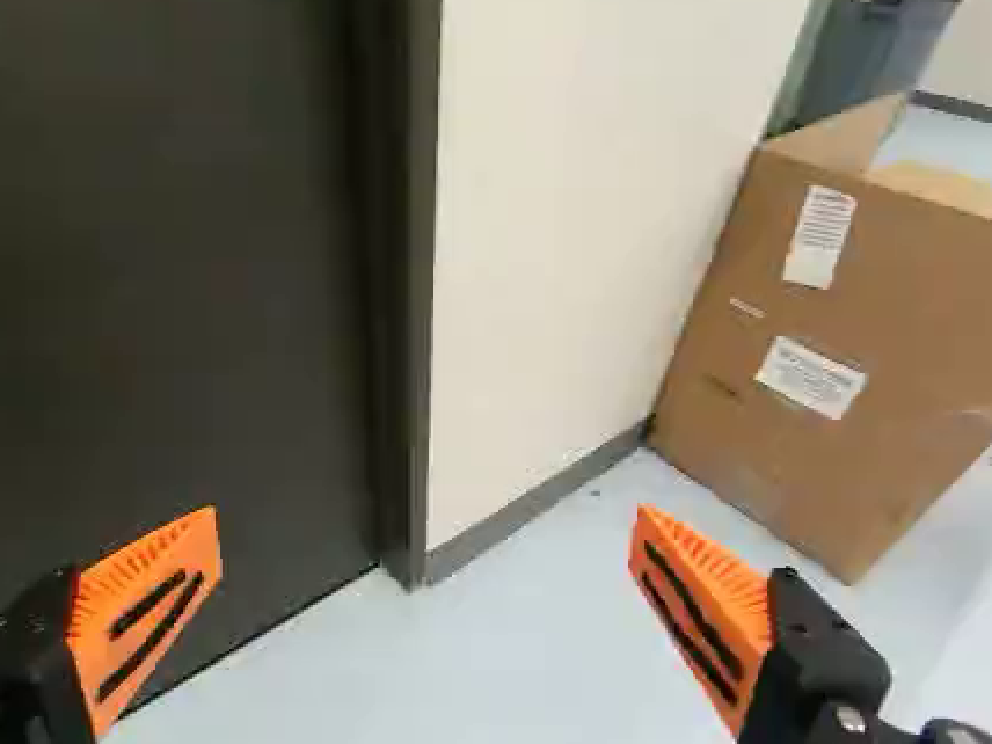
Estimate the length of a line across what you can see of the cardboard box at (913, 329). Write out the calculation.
Actual span ≈ 70.5 cm
Opposite edges: (821, 560), (973, 181)
Apparent span = √((973 - 821)² + (560 - 181)²) = 408 px
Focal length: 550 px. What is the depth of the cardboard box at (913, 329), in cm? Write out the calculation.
Distance from the camera = focal length · actual span / apparent span = 550 · 70.5 / 408 = 95.0 cm
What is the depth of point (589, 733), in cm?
82.2
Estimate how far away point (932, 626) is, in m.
0.95
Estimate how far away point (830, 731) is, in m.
0.10
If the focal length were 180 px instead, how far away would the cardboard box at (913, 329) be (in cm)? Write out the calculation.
Distance from the camera = focal length · actual span / apparent span = 180 · 70.5 / 408 = 31.1 cm
